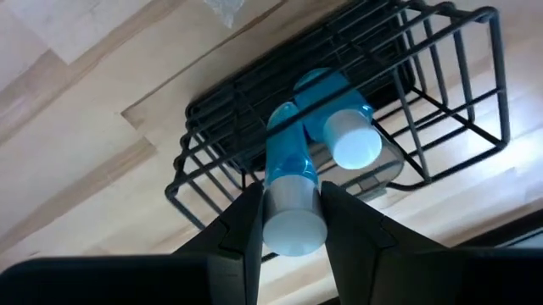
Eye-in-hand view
distance camera to the white cap at x=352, y=139	10.1 cm
distance between the white cap at x=352, y=139 and the spot at pixel x=534, y=29	21.8 cm
camera-to-spot at pixel x=39, y=59 distance	18.2 cm
